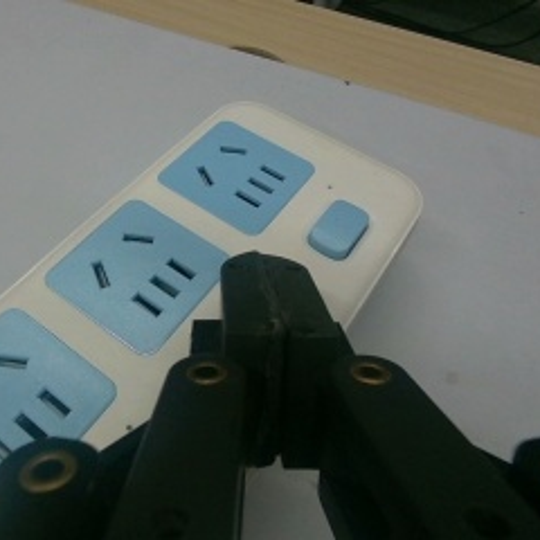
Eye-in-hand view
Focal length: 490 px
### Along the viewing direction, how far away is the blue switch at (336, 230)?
Around 12.8 cm

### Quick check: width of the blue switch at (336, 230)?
Around 1.2 cm

